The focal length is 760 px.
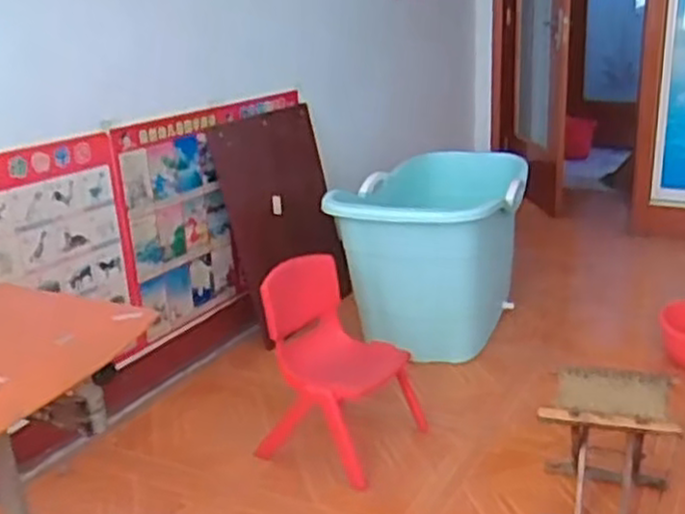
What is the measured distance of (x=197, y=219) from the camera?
7.789ft

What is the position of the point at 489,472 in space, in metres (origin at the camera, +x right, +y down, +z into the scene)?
(0.370, 0.537, 1.839)

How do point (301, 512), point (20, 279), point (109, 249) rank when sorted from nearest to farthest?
point (301, 512), point (20, 279), point (109, 249)

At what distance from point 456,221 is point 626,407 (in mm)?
752

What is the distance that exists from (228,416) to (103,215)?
0.65 meters

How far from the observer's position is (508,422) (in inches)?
80.07

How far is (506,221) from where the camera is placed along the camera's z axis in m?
2.27

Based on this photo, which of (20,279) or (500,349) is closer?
(20,279)

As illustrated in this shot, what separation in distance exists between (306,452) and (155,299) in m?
0.71

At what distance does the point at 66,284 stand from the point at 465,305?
123.1cm

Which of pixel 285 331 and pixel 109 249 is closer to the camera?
pixel 285 331

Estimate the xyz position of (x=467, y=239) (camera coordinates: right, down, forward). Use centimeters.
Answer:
(37.5, -4.9, 221.2)

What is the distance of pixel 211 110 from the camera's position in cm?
239.2

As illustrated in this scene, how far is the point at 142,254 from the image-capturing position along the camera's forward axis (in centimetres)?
223.2

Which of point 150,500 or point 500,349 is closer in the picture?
point 150,500

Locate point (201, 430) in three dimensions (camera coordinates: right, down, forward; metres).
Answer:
(-0.376, 0.477, 2.116)

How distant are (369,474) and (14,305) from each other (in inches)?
38.28

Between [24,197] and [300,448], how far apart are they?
0.89m

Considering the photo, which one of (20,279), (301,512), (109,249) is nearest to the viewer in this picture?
(301,512)

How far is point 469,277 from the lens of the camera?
240.6cm

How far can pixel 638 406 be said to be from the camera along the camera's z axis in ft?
4.93

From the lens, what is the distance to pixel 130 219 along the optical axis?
2172 mm

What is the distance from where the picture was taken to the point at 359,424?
202.7cm
